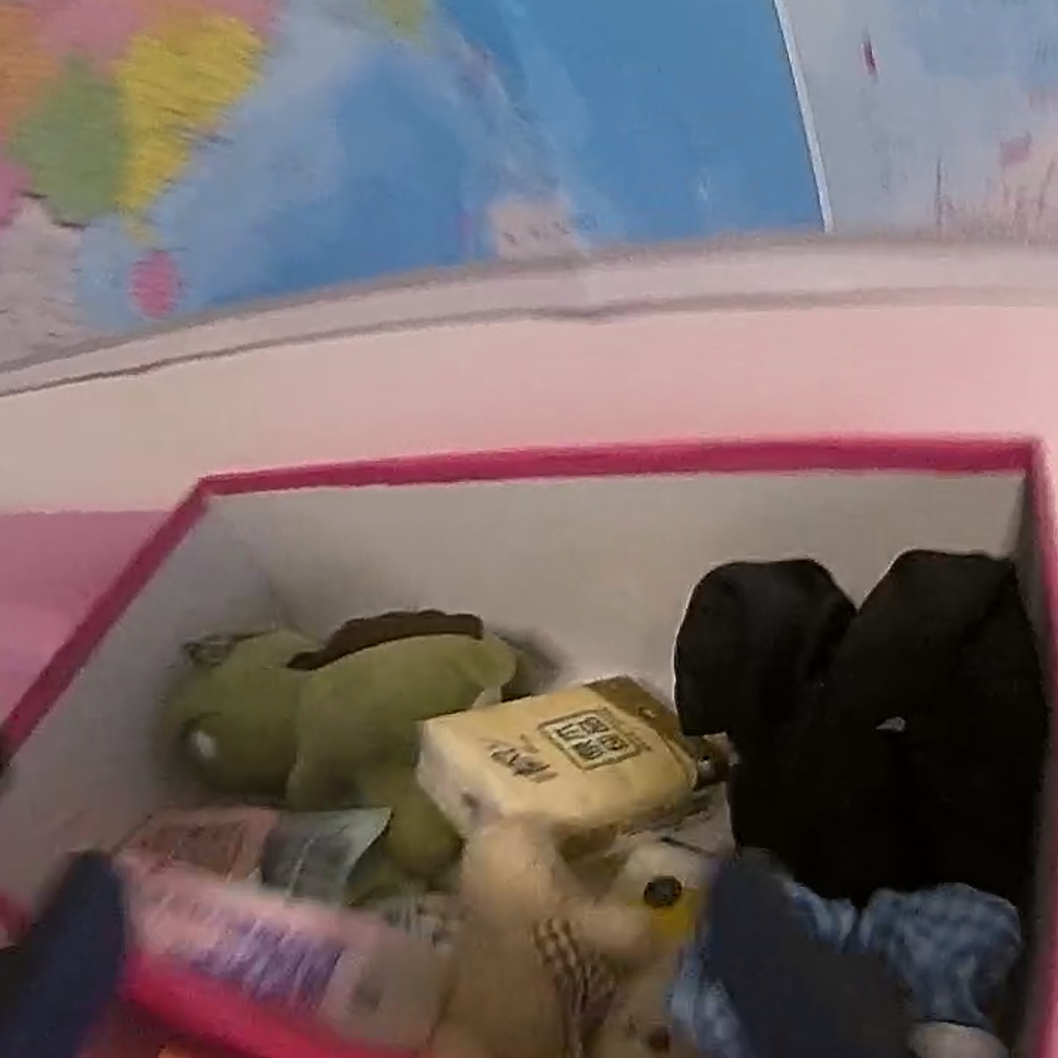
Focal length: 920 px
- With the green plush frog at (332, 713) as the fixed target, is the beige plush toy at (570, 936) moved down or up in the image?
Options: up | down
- up
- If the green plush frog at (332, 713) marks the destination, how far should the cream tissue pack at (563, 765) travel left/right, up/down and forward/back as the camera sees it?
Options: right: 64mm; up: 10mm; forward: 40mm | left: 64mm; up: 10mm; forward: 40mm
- left: 64mm; up: 10mm; forward: 40mm
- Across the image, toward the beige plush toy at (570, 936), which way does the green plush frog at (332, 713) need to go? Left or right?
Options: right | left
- right
